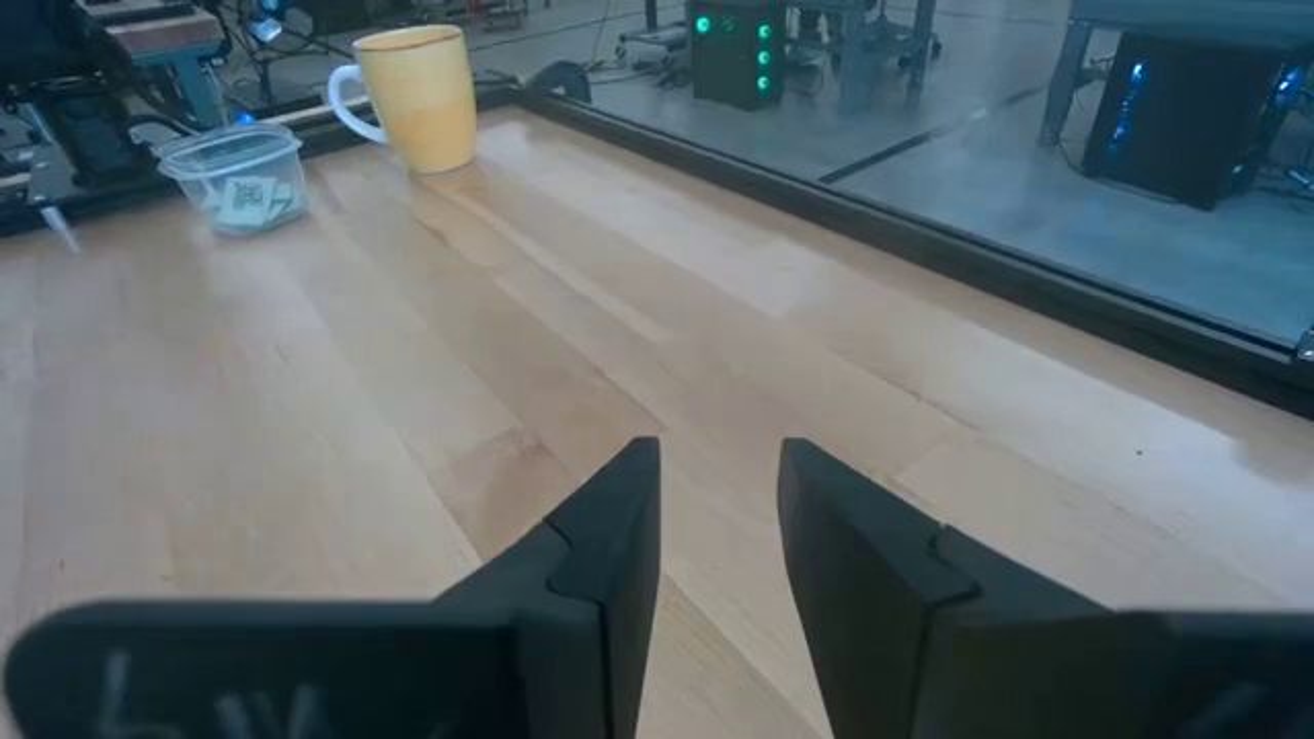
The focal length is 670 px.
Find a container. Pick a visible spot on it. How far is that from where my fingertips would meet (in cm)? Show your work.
Where the fingertips would meet: at (723, 480), depth ≈ 10.9 cm
Container: at (235, 165), depth ≈ 46.6 cm
Forward = object depth − fingertip depth = 46.6 − 10.9 = 35.7 cm
Right of the fingertips ≈ -30.9 cm
Down from the fingertips ≈ -16.1 cm
Distance = √(forward² + right² + down²) = √(35.7² + (-30.9)² + (-16.1)²) = 49.9 cm
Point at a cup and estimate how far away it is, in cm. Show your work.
Position in the image: (413, 62)
Edges: (335, 114), (473, 91)
Size in the image = √((473 − 335)² + (114 − 91)²) = 140 px
Physical size ≈ 11.7 cm
Depth = focal length × physical size ÷ size in the image = 670 × 11.7 ÷ 140 = 56.0 cm
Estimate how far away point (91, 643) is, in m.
0.033
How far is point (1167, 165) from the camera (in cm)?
241.8
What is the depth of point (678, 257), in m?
0.423
